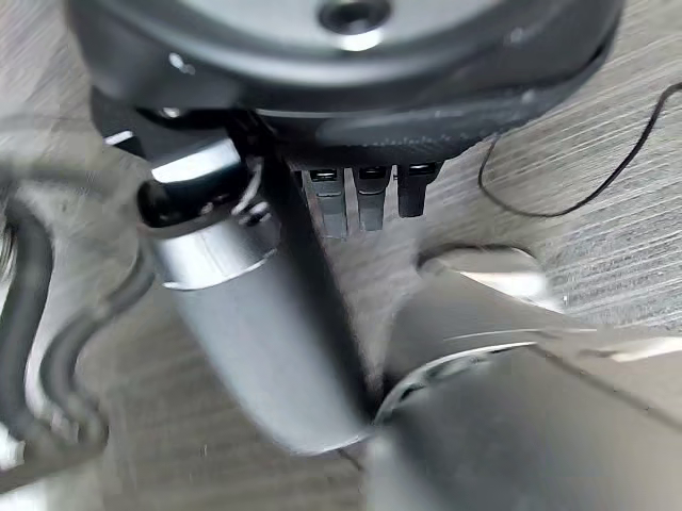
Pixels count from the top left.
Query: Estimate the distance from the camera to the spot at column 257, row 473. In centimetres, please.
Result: 74 cm.
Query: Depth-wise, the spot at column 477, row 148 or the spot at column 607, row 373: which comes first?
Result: The spot at column 607, row 373.
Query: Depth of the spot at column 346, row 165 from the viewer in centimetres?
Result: 9 cm.
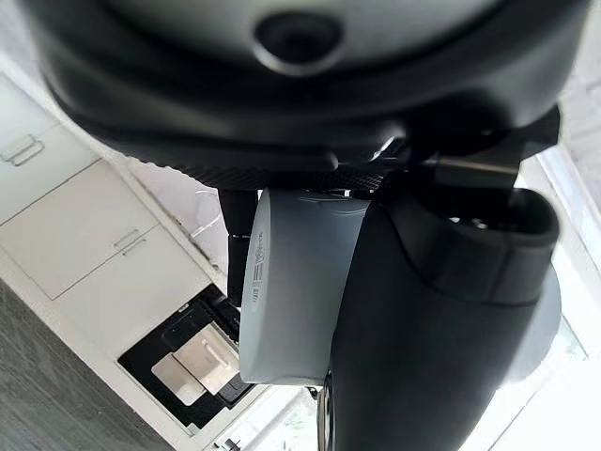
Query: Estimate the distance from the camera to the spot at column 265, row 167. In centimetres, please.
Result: 7 cm.
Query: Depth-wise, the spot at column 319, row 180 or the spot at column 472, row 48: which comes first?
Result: The spot at column 472, row 48.
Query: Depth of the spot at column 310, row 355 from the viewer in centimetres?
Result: 9 cm.
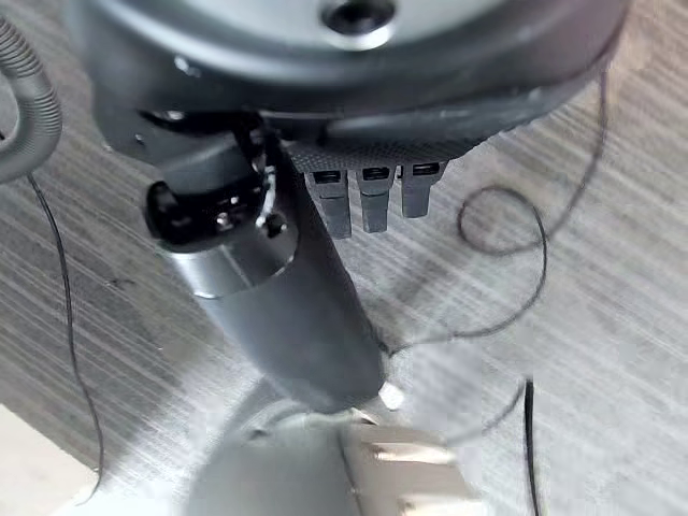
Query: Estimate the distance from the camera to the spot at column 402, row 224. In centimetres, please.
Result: 63 cm.
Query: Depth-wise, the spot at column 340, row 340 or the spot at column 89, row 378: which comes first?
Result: The spot at column 340, row 340.
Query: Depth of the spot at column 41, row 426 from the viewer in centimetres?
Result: 69 cm.
